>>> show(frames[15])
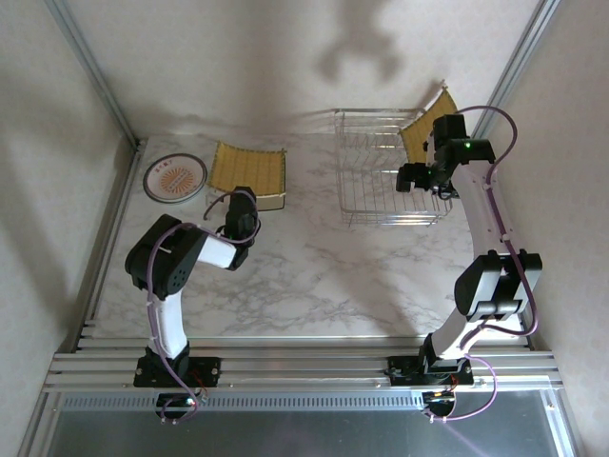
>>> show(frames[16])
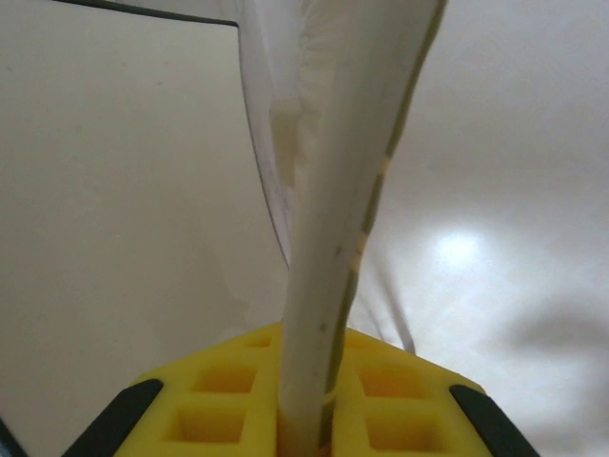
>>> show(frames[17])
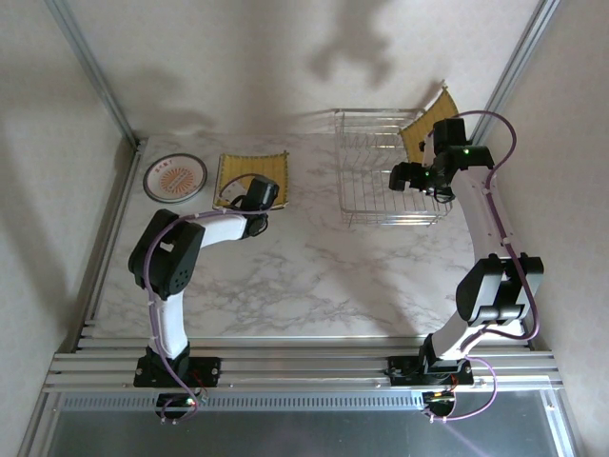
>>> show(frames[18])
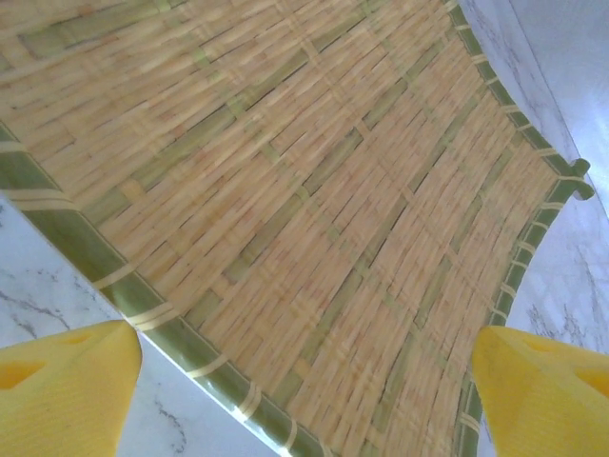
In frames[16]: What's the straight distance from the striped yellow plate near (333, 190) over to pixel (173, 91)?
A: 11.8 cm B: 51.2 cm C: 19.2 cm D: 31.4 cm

C

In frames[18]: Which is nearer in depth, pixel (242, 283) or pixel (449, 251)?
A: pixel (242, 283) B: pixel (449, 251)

A

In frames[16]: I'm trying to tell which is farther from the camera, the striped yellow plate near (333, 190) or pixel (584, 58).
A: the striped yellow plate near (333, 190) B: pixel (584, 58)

B

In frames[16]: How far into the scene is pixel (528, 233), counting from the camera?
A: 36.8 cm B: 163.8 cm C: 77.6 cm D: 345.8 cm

A

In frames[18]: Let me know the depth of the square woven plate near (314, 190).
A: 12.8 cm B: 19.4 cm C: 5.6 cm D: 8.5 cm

A

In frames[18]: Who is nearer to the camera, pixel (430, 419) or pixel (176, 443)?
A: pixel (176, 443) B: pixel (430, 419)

A

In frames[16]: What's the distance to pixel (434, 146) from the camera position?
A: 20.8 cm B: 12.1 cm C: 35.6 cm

C

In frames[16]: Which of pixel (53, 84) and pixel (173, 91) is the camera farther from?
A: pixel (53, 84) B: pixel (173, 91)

B

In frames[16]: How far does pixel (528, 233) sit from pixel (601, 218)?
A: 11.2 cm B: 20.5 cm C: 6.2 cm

C

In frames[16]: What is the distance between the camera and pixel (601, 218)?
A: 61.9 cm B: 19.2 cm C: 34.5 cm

C

